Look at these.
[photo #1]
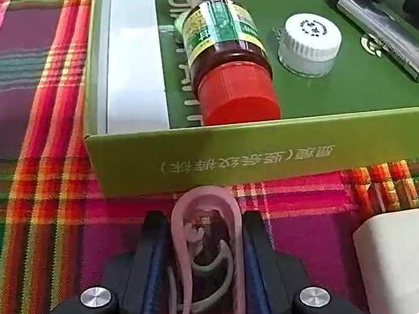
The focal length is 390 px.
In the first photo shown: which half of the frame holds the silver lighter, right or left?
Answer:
right
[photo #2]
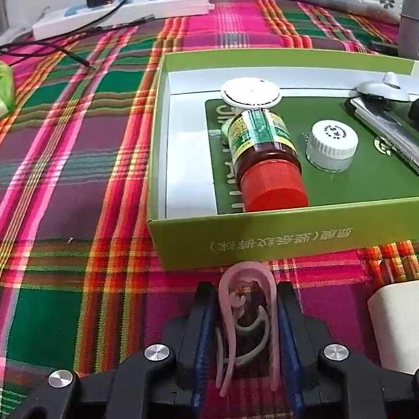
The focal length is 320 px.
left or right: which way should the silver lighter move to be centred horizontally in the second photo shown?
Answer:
left
